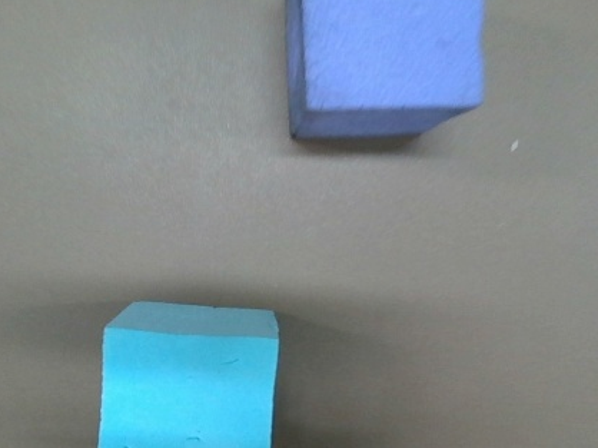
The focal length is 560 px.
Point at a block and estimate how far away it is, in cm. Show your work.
Pixel: (188, 385)
Edges: (101, 393), (273, 403)
Apparent span = sqrt((273 - 101)^2 + (403 - 393)^2) = 172 px
True span: about 5.9 cm
Depth = focal length * true span / apparent span = 560 * 5.9 / 172 = 19.2 cm
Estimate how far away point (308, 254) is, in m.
0.249
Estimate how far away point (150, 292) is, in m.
0.249
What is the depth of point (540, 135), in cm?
24.6
